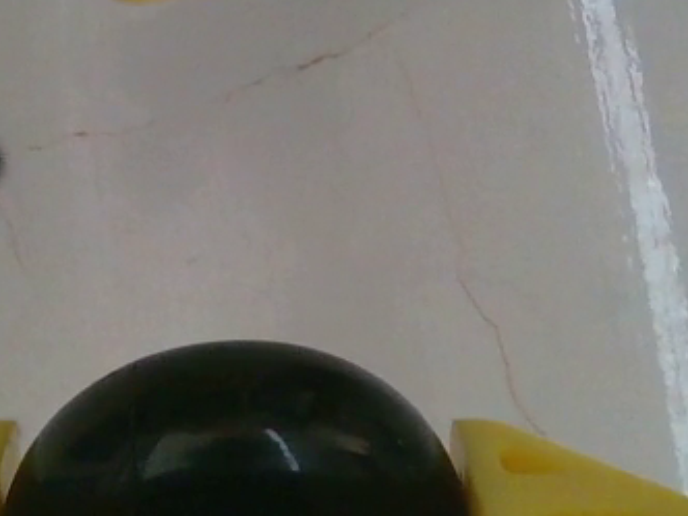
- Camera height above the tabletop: 24.4 centimeters
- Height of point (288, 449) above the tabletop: 16.9 centimeters
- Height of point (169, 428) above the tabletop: 16.9 centimeters
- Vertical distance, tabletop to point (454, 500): 16.2 centimeters
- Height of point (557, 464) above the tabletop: 16.1 centimeters
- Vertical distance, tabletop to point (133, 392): 16.6 centimeters
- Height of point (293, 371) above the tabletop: 16.4 centimeters
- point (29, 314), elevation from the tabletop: 0.0 centimeters
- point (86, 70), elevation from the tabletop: 0.0 centimeters
